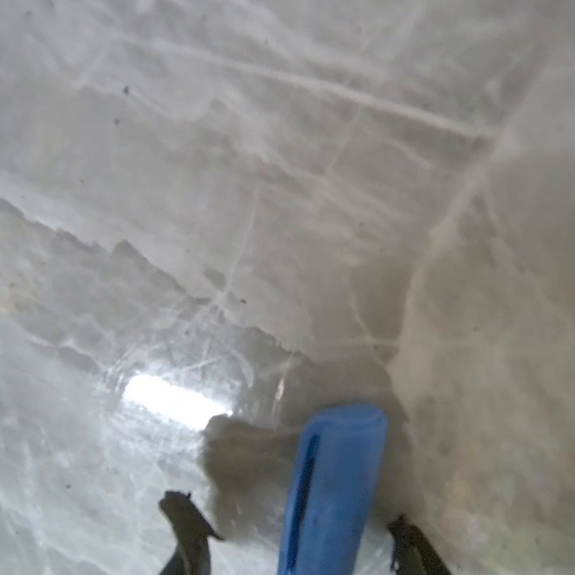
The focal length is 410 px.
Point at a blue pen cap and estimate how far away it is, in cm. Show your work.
Pixel: (344, 435)
Opposite edges: (285, 519), (361, 536)
Span in the image = √((361 − 285)² + (536 − 519)²) = 78 px
True span ≈ 1.7 cm
Distance = focal length × true span ÷ span in the image = 410 × 1.7 ÷ 78 = 8.9 cm
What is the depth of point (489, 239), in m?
0.077
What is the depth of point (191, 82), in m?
0.075
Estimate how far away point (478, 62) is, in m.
0.069
